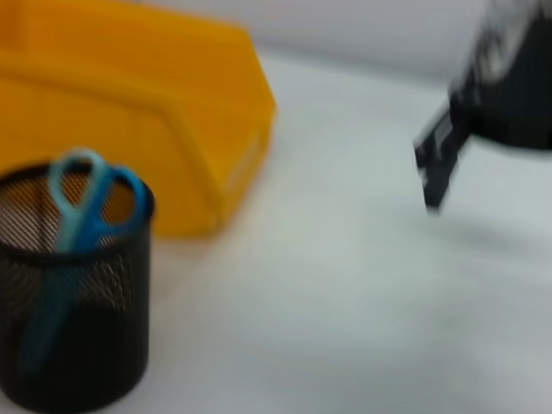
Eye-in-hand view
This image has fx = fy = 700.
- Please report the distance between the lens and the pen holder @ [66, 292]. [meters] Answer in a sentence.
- Along the camera's viewing axis, the pen holder @ [66, 292] is 0.310 metres out.
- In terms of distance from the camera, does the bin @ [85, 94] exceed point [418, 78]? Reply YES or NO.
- NO
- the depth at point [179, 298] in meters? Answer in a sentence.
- In this image, the depth of point [179, 298] is roughly 0.437 metres.
